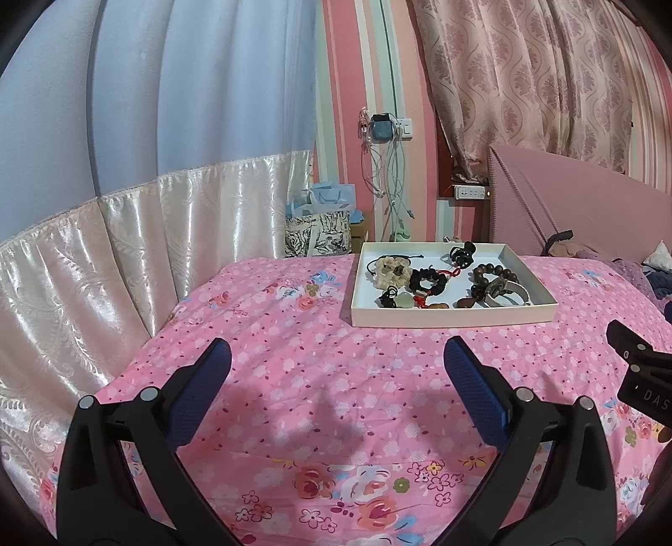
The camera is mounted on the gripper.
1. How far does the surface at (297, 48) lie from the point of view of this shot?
72.0 centimetres
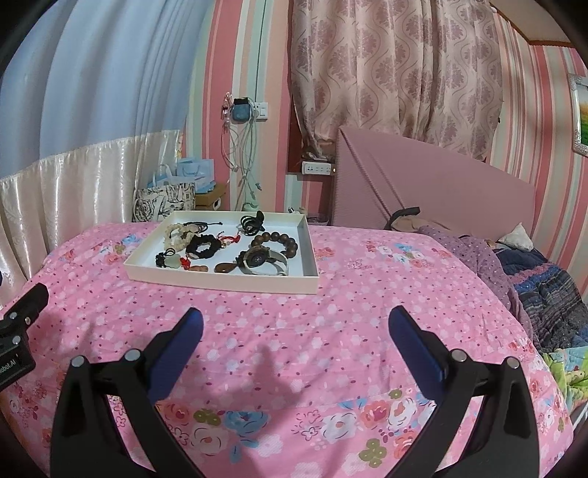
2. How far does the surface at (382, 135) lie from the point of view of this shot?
98.2 centimetres
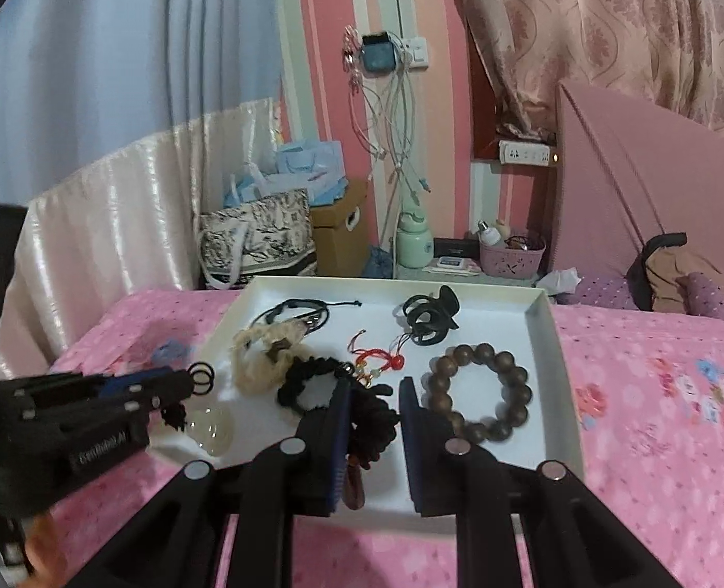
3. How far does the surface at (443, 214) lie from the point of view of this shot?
92.9 centimetres
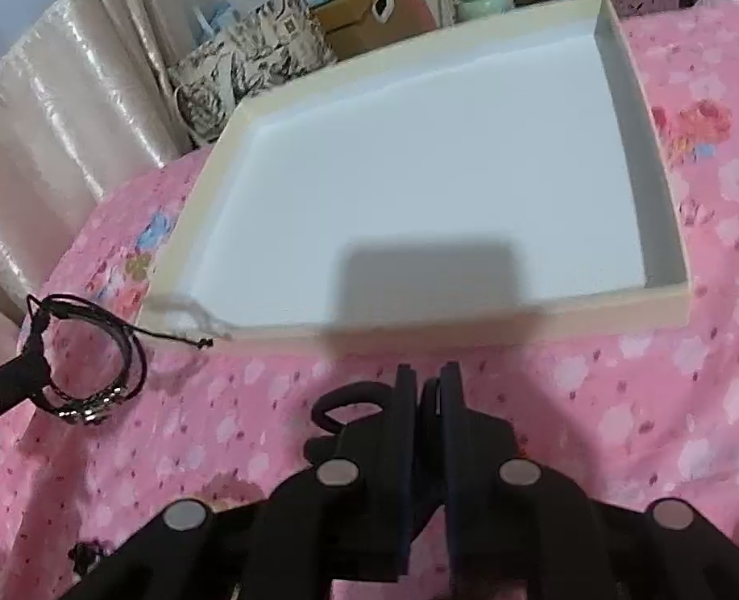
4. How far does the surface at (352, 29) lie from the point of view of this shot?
71.2 centimetres
